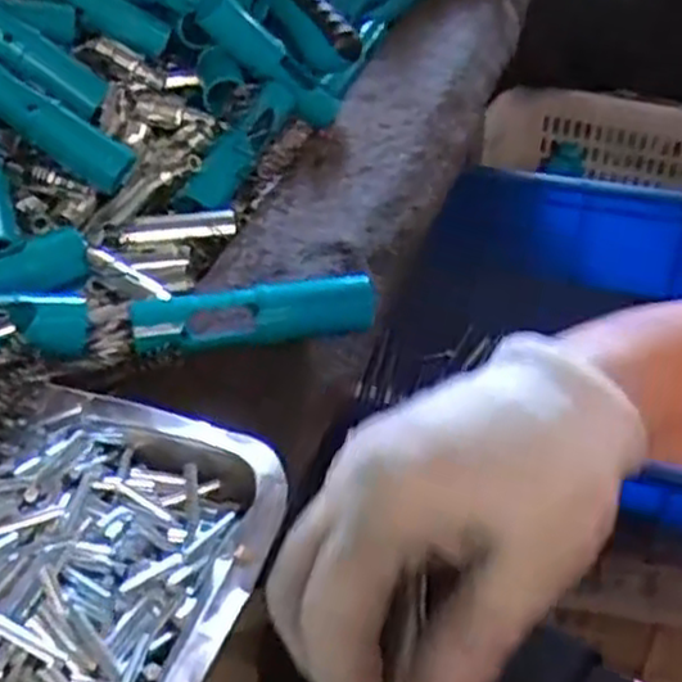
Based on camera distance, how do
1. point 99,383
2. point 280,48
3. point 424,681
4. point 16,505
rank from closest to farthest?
point 424,681, point 16,505, point 99,383, point 280,48

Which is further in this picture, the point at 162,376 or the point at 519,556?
the point at 162,376

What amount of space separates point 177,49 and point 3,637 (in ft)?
1.492

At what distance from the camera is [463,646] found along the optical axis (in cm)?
24.6

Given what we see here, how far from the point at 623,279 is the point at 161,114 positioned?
1.707 ft

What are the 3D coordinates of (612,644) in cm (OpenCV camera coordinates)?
(22.1, 24.6, 75.8)

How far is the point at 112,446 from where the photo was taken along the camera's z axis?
0.377 m

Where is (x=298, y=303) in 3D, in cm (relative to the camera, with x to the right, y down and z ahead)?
(-2.1, -1.9, 45.1)

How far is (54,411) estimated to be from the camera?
0.385 m

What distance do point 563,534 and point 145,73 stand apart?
1.506ft

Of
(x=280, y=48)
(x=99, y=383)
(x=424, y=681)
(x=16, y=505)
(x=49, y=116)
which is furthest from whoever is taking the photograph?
(x=280, y=48)

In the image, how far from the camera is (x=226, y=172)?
568 mm

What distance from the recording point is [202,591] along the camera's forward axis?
1.088 ft

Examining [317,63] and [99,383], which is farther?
[317,63]

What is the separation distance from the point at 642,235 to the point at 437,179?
0.305m

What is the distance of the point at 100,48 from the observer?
1.950 ft

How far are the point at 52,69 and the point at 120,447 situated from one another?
27.4 cm

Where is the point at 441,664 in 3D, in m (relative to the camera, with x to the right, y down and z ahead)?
(0.026, 0.085, 0.246)

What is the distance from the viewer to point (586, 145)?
1396 millimetres

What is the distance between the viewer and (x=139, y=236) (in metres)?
0.536

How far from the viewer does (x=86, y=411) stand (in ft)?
1.258

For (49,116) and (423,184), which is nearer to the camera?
(49,116)

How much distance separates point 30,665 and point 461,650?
0.146m
